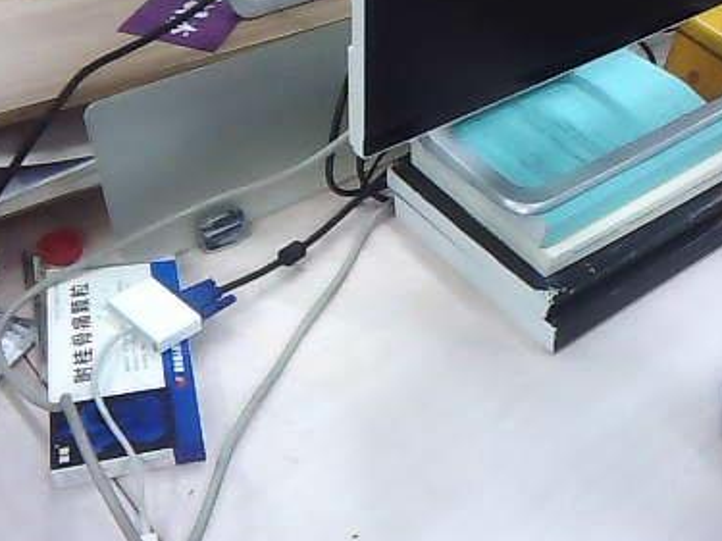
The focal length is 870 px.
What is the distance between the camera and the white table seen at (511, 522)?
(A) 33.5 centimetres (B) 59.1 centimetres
B
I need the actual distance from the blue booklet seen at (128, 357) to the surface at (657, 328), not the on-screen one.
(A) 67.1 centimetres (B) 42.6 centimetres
B
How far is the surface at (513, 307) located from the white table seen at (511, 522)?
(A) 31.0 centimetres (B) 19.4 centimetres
B
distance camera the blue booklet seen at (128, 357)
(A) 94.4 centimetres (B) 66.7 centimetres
B
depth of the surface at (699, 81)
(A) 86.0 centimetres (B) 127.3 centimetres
A
